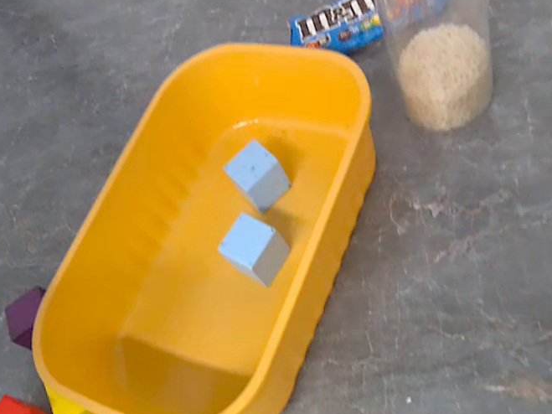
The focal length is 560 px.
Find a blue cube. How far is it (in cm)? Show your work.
Location: (256, 171)
Edge pixels: (238, 155), (280, 197)
Span in pixels = √((280 - 238)² + (197 - 155)²) = 59 px
Real span ≈ 4.0 cm
Depth = focal length × real span / span in pixels = 560 × 4.0 / 59 = 38.0 cm
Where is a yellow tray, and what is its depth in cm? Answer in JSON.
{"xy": [172, 345], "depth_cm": 38.1}
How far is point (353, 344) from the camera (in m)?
0.348
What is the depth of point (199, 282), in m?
0.397
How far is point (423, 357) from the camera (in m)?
0.332
